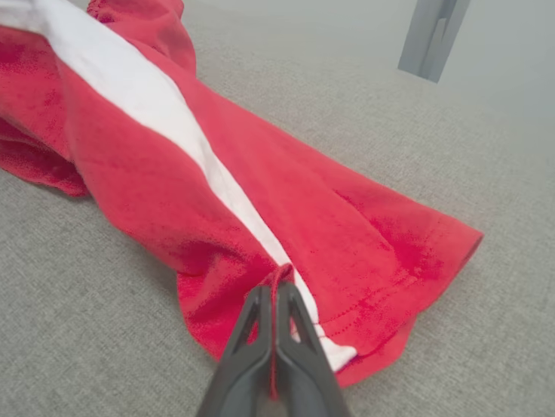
Comparing the point at 44,190 and the point at 410,270, the more distant object is the point at 44,190.
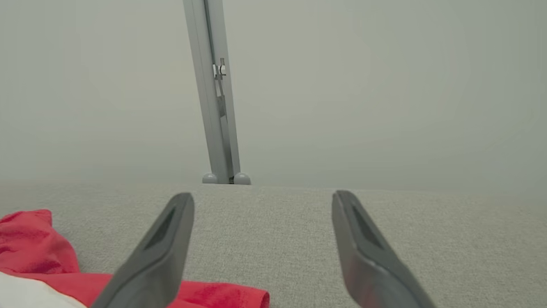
Comparing the point at 456,34 and the point at 34,222, the more distant object is the point at 456,34.
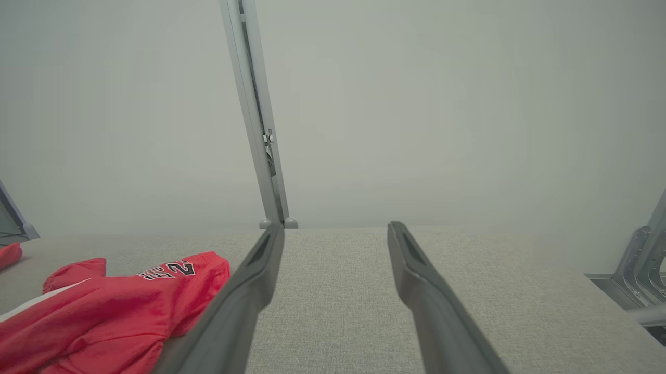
Comparing the point at 319,152 and the point at 384,342, the more distant object is the point at 319,152.
